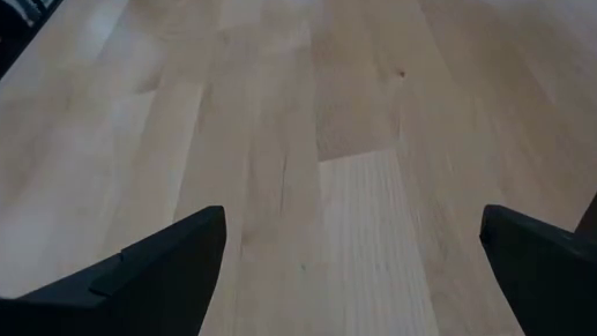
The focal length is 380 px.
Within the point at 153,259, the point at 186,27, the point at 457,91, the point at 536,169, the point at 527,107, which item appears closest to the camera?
the point at 153,259

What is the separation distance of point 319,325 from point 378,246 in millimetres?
43

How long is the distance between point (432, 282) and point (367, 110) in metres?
0.111

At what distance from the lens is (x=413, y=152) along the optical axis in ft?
0.655

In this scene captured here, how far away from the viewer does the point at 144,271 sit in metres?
0.069

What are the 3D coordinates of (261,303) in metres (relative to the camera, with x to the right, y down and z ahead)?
(-0.017, 0.062, 0.174)

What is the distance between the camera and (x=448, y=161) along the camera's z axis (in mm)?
190

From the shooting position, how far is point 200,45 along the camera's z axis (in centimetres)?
33.2

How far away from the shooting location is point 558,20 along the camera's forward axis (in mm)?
230

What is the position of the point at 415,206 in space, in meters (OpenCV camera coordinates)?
(0.057, 0.019, 0.181)

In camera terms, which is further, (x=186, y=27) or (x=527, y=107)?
(x=186, y=27)

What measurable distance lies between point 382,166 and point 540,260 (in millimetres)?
122

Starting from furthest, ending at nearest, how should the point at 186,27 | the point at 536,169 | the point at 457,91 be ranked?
the point at 186,27 > the point at 457,91 > the point at 536,169

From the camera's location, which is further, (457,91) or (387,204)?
(457,91)

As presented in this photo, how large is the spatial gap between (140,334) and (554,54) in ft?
0.827

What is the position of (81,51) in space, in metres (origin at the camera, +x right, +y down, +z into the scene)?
(-0.224, -0.121, 0.393)

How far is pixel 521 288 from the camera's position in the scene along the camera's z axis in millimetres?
87

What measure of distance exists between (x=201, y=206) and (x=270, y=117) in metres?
0.073

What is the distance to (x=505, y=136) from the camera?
189 mm

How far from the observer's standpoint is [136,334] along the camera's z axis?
0.067m

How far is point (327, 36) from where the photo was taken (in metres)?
0.288

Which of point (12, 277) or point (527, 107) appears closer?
point (527, 107)

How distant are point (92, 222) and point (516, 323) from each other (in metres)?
0.231
